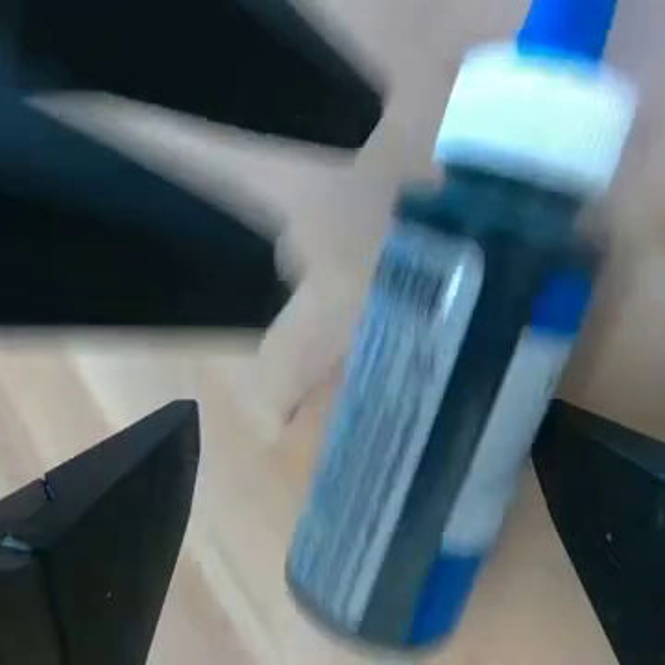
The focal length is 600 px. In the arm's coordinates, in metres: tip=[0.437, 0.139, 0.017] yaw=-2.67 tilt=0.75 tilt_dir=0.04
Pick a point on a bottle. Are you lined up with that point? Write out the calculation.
Bottle: pixel (492, 257)
Going straight down, the gripper lands at: (381, 435)
Error right in the image ≈ 0.025 m
Error up in the image ≈ 0.031 m
Image right, in the arm's axes = (cos(yaw), sin(yaw)) = (cos(-2.67), sin(-2.67)) = (-0.891, -0.454)
Image up, in the arm's axes = (-sin(yaw), cos(yaw)) = (0.454, -0.891)
Move = error right * image right + error up * image up = 0.025 * (-0.891, -0.454) + 0.031 * (0.454, -0.891) = (-0.008, -0.039) m
Goal = tip + move = (0.437, 0.139) + (-0.008, -0.039) = (0.429, 0.100) m
Distance to move = sqrt((-0.008)^2 + (-0.039)^2) = 0.040 m
Lined up (within 0.02 m)? 0.040 >= 0.02, so no
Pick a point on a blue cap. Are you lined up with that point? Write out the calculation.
Blue cap: pixel (566, 28)
Going straight down, the gripper lands at: (381, 435)
Error right in the image ≈ 0.030 m
Error up in the image ≈ 0.066 m
Image right, in the arm's axes = (cos(yaw), sin(yaw)) = (cos(-2.67), sin(-2.67)) = (-0.891, -0.454)
Image up, in the arm's axes = (-sin(yaw), cos(yaw)) = (0.454, -0.891)
Move = error right * image right + error up * image up = 0.030 * (-0.891, -0.454) + 0.066 * (0.454, -0.891) = (0.003, -0.072) m
Goal = tip + move = (0.437, 0.139) + (0.003, -0.072) = (0.440, 0.067) m
Distance to move = sqrt(0.003^2 + (-0.072)^2) = 0.072 m
Lined up (within 0.02 m)? 0.072 >= 0.02, so no
